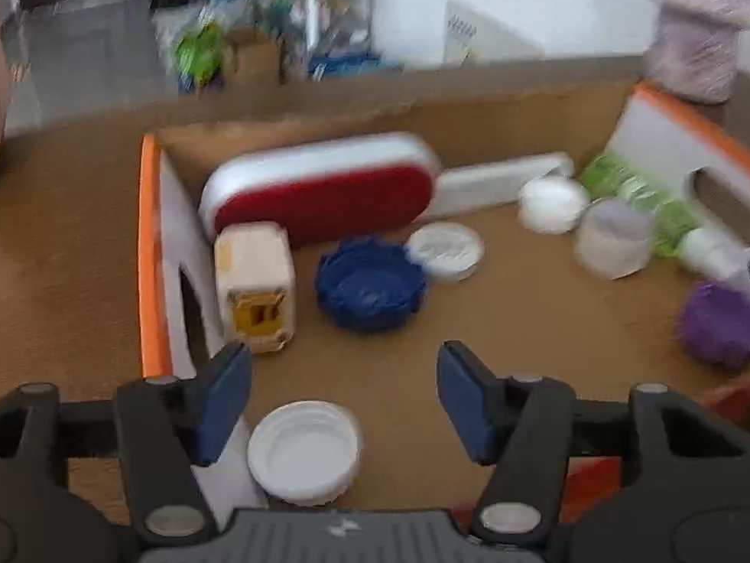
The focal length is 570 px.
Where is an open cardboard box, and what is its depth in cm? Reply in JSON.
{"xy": [154, 254], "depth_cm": 20.7}
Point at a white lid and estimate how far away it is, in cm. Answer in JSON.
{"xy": [303, 453], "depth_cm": 19.2}
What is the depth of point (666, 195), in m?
0.316
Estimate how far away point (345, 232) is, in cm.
31.5
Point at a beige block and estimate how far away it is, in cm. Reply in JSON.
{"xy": [256, 283], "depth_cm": 24.0}
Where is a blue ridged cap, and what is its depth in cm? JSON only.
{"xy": [370, 283], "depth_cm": 26.6}
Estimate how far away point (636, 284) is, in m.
0.289
